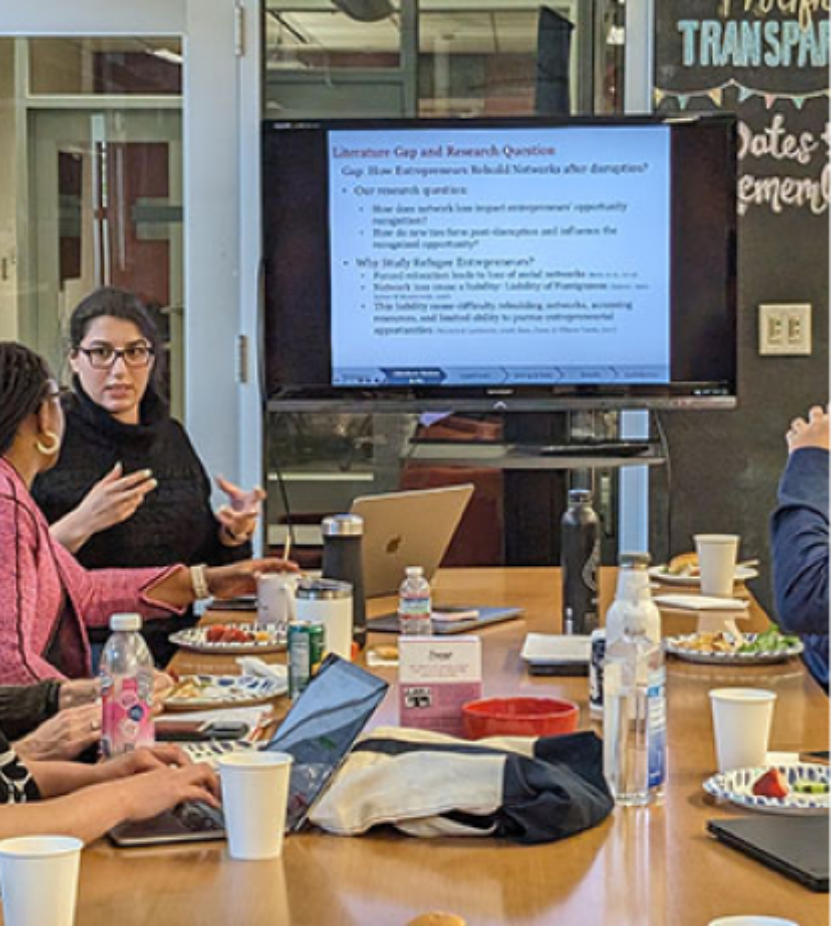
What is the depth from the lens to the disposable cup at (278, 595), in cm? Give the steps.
Edges: (278, 572), (278, 625)
Real size parallel to the image plane: about 9.2 cm
Apparent size = 625 - 572 = 53 px
Focal length: about 2810 px
Depth = focal length * real size / apparent size = 2810 * 9.2 / 53 = 487.8 cm
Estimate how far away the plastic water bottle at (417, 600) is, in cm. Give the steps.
Edges: (414, 566), (415, 635)
Real size parallel to the image plane: about 11.4 cm
Apparent size = sqrt((415 - 414)^2 + (635 - 566)^2) = 69 px
Depth = focal length * real size / apparent size = 2810 * 11.4 / 69 = 464.3 cm
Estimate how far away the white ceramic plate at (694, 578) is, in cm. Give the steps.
Edges: (650, 576), (758, 576)
Real size parallel to the image plane: about 21.9 cm
Apparent size = 758 - 650 = 108 px
Depth = focal length * real size / apparent size = 2810 * 21.9 / 108 = 569.8 cm
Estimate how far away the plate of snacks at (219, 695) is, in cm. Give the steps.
Edges: (171, 693), (286, 692)
Real size parallel to the image plane: about 15.8 cm
Apparent size = sqrt((286 - 171)^2 + (693 - 692)^2) = 115 px
Depth = focal length * real size / apparent size = 2810 * 15.8 / 115 = 386.1 cm
